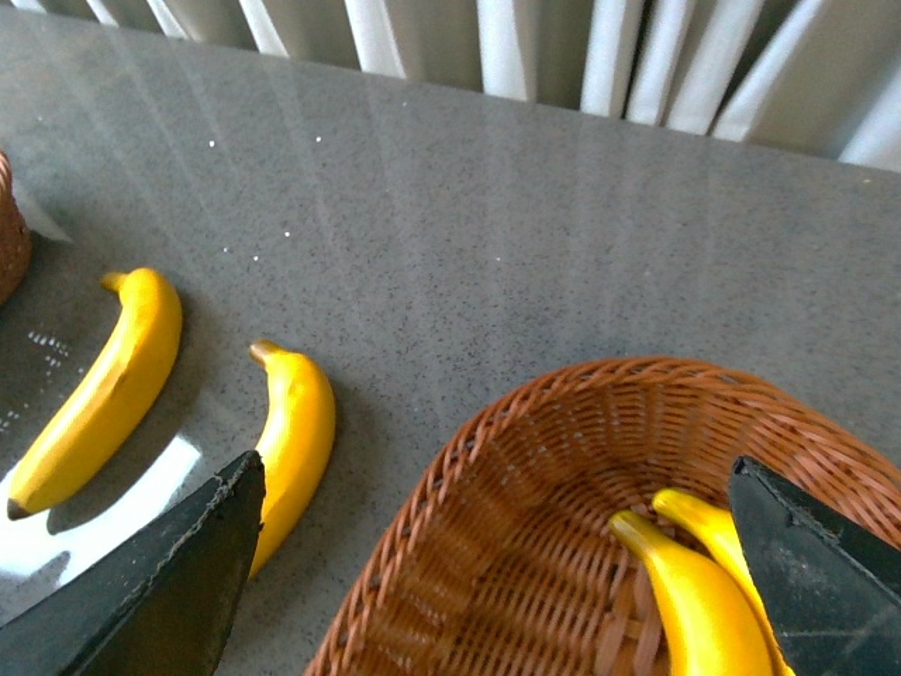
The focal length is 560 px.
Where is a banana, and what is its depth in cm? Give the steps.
Location: (107, 404)
Opposite edges: (54, 504), (159, 274)
Apparent size = √((159 - 54)² + (504 - 274)²) = 253 px
Actual size ≈ 16.8 cm
Depth = focal length · actual size / apparent size = 560 · 16.8 / 253 = 37.2 cm
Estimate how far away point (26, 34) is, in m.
0.685
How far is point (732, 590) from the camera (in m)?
0.241
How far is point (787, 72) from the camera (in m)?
0.403
